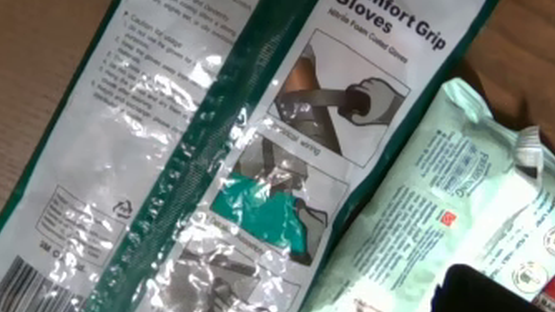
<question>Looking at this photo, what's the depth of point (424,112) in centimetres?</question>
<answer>Somewhere near 23.0 cm.</answer>
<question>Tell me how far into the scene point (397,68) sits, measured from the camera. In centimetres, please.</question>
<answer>That's 22.2 cm.</answer>
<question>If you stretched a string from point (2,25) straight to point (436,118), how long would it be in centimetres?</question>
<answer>18.6 cm or so.</answer>
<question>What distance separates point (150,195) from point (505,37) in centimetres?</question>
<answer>Roughly 16.4 cm in a straight line.</answer>
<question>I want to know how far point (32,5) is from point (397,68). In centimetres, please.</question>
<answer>15.6 cm</answer>
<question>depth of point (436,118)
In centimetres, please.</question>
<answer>22.4 cm or so.</answer>
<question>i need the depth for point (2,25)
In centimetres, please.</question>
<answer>It's about 21.8 cm away.</answer>
